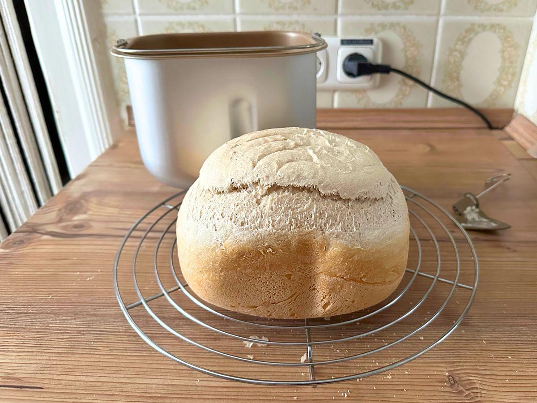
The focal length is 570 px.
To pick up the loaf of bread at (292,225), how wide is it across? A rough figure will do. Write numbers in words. eighteen centimetres
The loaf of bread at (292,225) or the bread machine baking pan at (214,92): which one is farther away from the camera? the bread machine baking pan
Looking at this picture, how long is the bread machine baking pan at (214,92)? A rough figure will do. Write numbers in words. twenty centimetres
